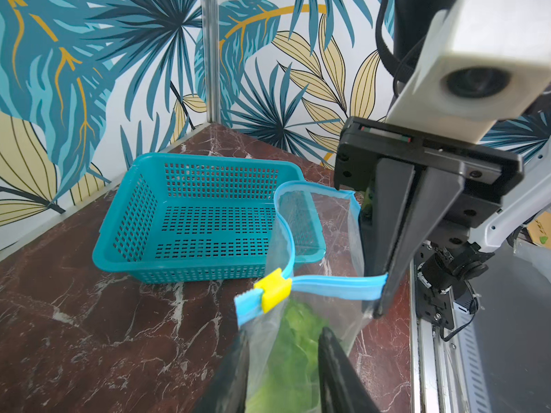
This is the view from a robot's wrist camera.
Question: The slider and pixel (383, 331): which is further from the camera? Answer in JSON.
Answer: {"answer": "pixel (383, 331)"}

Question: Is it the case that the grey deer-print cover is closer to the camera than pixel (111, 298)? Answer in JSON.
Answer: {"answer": null}

